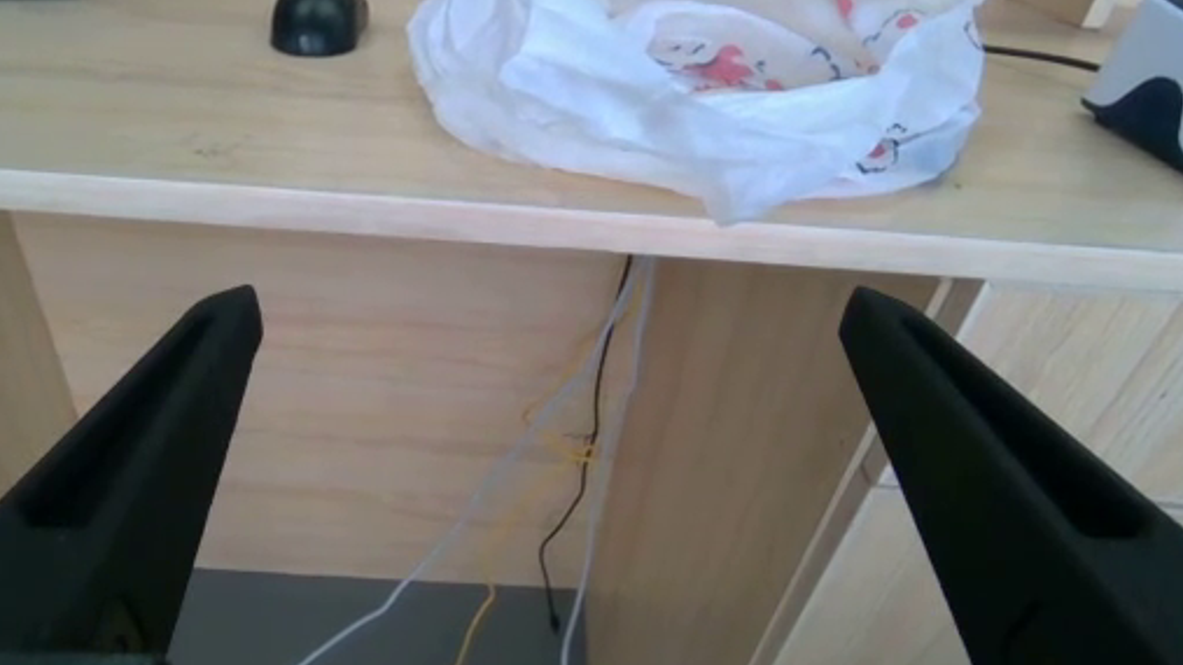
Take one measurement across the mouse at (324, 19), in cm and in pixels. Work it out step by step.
True size ≈ 5.5 cm
Endpoints: (274, 19), (367, 19)
Size in pixels = 367 − 274 = 93 px
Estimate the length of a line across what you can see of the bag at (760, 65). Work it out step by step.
True size ≈ 27.1 cm
Endpoints: (416, 65), (981, 65)
Size in pixels = 981 − 416 = 565 px
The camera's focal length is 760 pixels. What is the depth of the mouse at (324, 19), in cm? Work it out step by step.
Depth = focal length × true size ÷ size in pixels = 760 × 5.5 ÷ 93 = 44.9 cm
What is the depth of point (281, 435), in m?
1.049
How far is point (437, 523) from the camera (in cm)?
115.0
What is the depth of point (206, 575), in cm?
120.9
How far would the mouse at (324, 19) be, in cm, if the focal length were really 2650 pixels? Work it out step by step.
Depth = focal length × true size ÷ size in pixels = 2650 × 5.5 ÷ 93 = 156.7 cm
